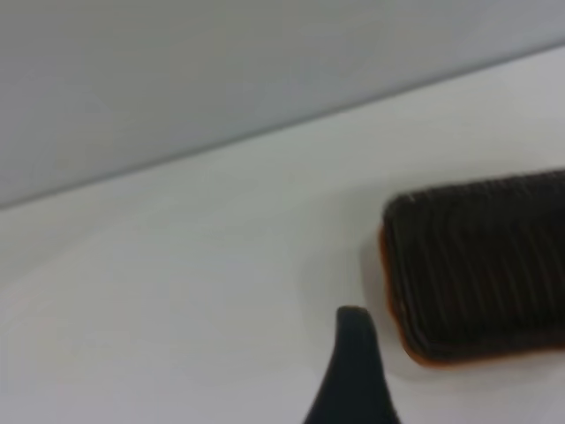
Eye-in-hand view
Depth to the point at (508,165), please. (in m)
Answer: 0.818
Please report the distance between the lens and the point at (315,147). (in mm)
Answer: 834
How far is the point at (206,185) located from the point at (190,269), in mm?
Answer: 133
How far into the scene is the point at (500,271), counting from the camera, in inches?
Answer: 24.6
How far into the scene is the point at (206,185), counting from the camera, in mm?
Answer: 803
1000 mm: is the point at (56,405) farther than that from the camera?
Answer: no
